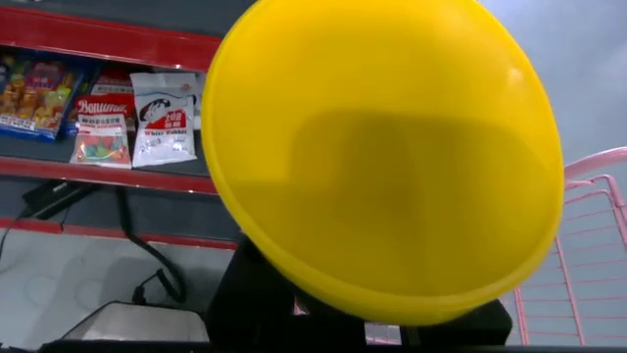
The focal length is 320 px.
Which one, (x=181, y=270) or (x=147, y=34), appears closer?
(x=147, y=34)

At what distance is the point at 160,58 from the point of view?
14.06 inches

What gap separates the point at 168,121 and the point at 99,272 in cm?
72.0

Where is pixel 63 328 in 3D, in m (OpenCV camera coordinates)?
(-0.809, 0.481, 1.050)

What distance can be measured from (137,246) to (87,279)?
186mm

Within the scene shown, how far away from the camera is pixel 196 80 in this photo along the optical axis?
0.759m

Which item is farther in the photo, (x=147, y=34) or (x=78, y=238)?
(x=78, y=238)

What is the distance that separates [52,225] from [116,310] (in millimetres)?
436

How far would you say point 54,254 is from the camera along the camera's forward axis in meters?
1.113

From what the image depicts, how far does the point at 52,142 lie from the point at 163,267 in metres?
0.573

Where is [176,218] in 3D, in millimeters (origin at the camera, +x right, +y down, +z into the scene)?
(-459, 128, 1093)

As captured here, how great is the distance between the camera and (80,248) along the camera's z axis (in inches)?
44.31

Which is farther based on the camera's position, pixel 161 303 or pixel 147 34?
pixel 161 303

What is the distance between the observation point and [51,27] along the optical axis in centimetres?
33.8

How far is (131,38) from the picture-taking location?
34.2 cm

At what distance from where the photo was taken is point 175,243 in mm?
1095

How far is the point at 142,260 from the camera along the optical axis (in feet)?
3.711
